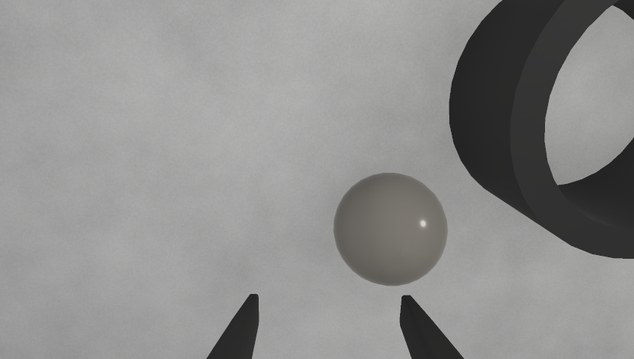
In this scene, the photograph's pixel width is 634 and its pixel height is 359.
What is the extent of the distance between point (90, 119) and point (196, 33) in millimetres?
54

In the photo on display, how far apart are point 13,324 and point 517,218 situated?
0.760ft

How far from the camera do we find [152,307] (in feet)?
0.594

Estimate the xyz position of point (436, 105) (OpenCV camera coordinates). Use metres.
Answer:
(0.049, -0.030, 0.163)

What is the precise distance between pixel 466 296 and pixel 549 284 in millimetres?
40

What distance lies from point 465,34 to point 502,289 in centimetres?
11.8

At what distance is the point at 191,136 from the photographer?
160 mm

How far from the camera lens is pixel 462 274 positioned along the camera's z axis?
0.186m

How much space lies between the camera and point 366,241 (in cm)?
13.5

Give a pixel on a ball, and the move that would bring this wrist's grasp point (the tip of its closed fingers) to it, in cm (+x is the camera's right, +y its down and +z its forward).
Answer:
(390, 229), offset (1.9, -3.8, -3.6)

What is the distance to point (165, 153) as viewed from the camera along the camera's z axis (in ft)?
0.530

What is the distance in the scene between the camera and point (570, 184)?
175 millimetres

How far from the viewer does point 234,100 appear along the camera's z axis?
0.157 metres

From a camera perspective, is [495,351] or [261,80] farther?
[495,351]

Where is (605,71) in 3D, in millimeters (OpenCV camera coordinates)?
(118, -44, 163)

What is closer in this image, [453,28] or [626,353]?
[453,28]

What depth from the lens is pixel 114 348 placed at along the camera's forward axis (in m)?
0.186

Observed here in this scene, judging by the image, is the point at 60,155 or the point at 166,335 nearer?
the point at 60,155
